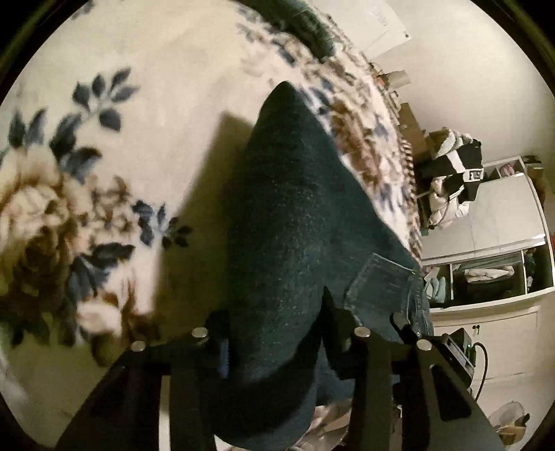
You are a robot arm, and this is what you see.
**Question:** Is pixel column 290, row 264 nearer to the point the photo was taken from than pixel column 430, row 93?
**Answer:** Yes.

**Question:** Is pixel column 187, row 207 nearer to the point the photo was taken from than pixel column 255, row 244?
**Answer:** No.

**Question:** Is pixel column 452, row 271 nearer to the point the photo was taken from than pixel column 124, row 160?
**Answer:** No.

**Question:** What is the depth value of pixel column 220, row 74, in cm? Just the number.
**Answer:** 12.2

